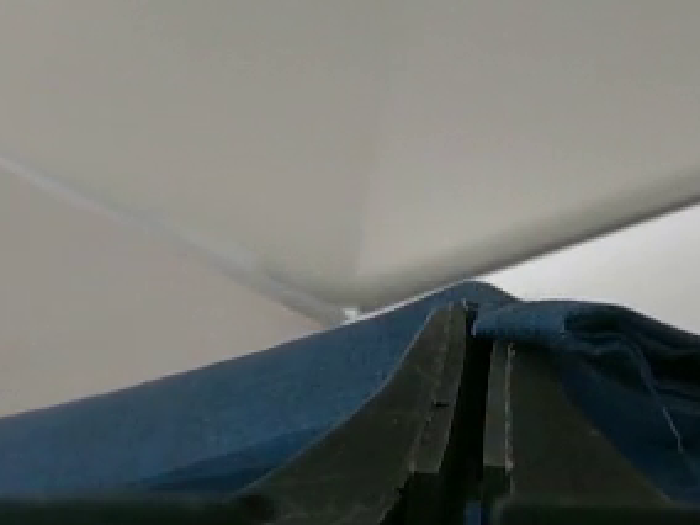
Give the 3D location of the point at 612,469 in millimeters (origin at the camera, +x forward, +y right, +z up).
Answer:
(83, 23, -18)

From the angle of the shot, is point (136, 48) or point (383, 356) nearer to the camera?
point (383, 356)

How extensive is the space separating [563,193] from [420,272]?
237mm

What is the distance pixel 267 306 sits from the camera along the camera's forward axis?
3.605 feet

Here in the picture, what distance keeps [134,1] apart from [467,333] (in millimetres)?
618

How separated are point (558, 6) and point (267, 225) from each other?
0.452 meters

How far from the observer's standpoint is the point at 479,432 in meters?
0.102

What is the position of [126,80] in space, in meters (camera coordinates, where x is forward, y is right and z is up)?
(0.789, -0.171, 0.143)

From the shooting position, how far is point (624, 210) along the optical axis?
0.805m

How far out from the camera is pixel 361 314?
1.111 metres

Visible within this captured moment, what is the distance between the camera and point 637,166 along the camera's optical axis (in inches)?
29.38

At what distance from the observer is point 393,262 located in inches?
39.33

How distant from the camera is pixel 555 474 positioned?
0.271 ft

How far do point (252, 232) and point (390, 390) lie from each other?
35.36 inches

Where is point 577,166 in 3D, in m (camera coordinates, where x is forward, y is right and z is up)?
(0.764, 0.184, 0.078)

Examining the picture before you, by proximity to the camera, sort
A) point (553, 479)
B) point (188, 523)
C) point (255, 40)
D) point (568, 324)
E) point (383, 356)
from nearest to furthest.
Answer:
point (188, 523)
point (553, 479)
point (568, 324)
point (383, 356)
point (255, 40)

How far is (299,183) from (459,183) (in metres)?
0.149

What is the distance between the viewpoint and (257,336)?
1.082m

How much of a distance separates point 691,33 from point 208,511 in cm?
62.1

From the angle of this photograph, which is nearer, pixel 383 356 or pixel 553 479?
pixel 553 479

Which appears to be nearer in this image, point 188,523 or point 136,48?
point 188,523

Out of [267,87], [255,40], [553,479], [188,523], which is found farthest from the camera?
[267,87]

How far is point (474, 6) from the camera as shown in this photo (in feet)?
2.032
